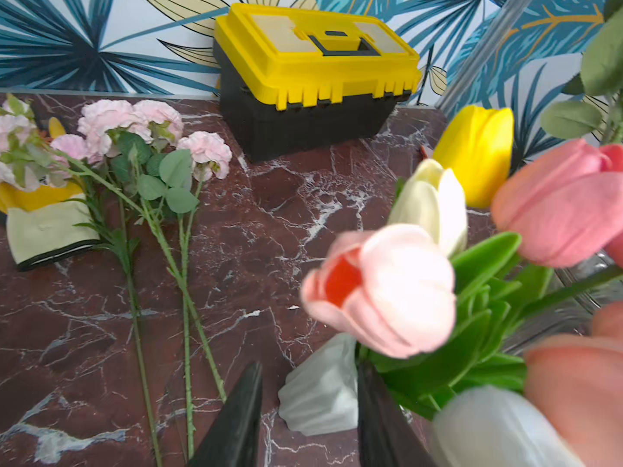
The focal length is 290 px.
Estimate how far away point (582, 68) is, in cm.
22.2
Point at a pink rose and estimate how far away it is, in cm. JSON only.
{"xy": [379, 290], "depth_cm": 6.5}
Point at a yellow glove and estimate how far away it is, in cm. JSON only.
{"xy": [46, 238], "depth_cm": 32.0}
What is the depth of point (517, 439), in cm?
6.8
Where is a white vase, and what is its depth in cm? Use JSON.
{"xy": [318, 394], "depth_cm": 22.1}
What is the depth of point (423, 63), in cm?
77.7
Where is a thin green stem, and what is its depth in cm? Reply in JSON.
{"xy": [613, 273], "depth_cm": 11.4}
